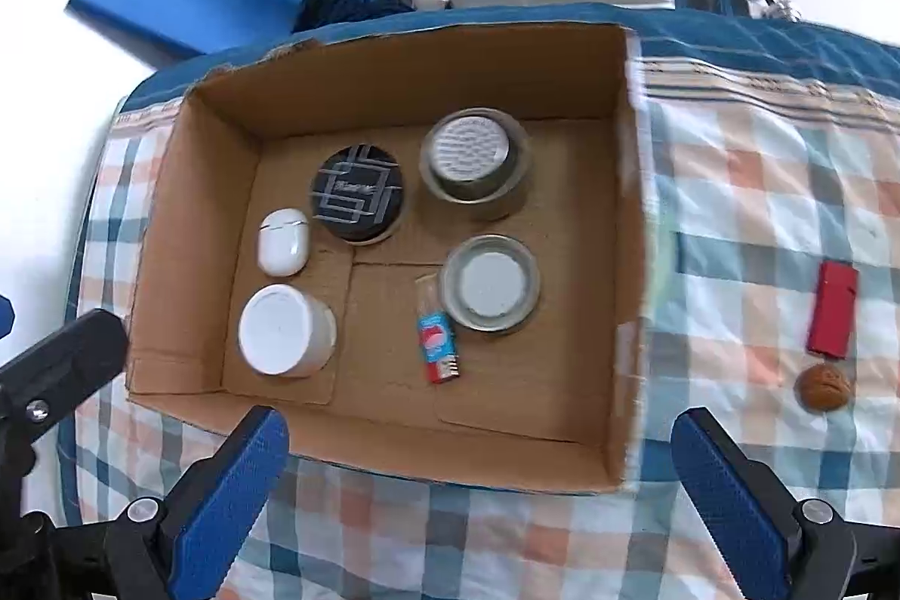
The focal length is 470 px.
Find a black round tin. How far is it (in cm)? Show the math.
Position in the image: (357, 202)
Endpoints: (334, 236), (382, 149)
Apparent size = sqrt((382 - 334)^2 + (236 - 149)^2) = 99 px
Actual size: about 7.4 cm
Depth = focal length * actual size / apparent size = 470 * 7.4 / 99 = 35.1 cm
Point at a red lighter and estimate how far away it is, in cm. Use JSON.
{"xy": [833, 307], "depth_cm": 26.3}
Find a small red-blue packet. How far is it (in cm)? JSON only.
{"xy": [437, 346], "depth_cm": 31.4}
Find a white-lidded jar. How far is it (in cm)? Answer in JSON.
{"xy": [281, 331], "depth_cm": 30.9}
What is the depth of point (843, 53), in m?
0.275
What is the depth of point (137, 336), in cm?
26.8
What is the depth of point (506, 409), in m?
0.304
